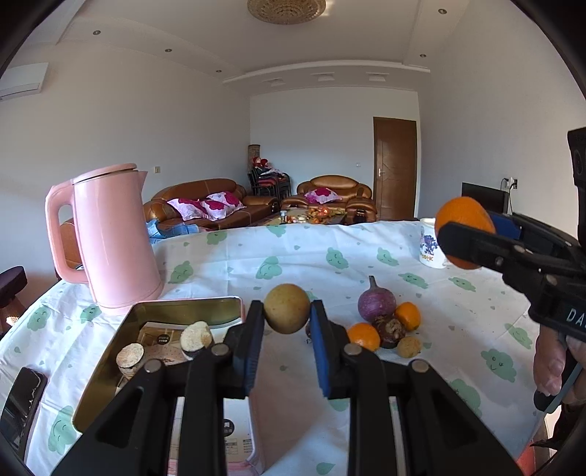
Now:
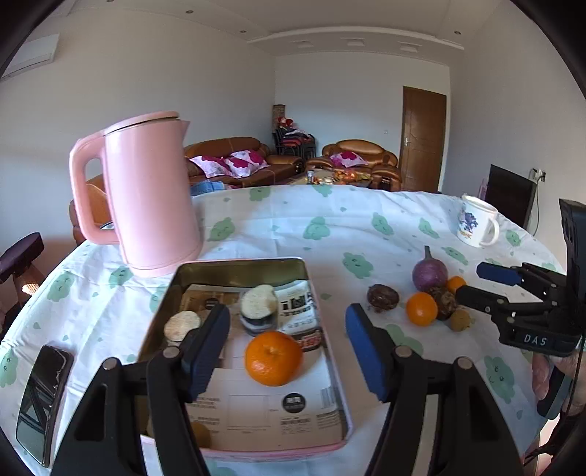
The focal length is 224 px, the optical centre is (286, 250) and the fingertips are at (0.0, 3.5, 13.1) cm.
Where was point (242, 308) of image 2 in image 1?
[181, 342]
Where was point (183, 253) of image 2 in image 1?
[143, 294]
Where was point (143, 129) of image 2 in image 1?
[105, 180]
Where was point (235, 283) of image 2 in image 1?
[184, 322]
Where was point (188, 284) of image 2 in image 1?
[144, 322]
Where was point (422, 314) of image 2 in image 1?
[362, 343]
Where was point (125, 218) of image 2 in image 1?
[91, 260]
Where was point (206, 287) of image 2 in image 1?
[159, 324]
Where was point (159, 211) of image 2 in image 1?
[120, 255]
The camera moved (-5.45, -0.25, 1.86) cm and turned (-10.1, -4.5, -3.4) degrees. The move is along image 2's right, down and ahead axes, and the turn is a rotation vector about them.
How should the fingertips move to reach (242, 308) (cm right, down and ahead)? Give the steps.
Match in image 1: (181, 342)
Lens distortion: too large to triangulate
Depth by eye ≈ 19.9 cm
Right of the camera ≈ -4.1 cm
Down from the camera ≈ 5.3 cm
From the fingertips = (right, down, depth) - fingertips = (-4.1, 5.3, 19.9) - (0.0, 3.5, 13.1) = (-4.1, 1.8, 6.8) cm
If I closed now, would that point be between the fingertips? no
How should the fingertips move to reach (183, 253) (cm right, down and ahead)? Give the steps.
Match in image 1: (143, 294)
Lens distortion: too large to triangulate
Depth by eye ≈ 31.0 cm
Right of the camera ≈ -15.4 cm
Down from the camera ≈ 0.4 cm
From the fingertips = (right, down, depth) - fingertips = (-15.4, 0.4, 31.0) - (0.0, 3.5, 13.1) = (-15.4, -3.1, 17.9) cm
If I closed now, would that point be between the fingertips? no
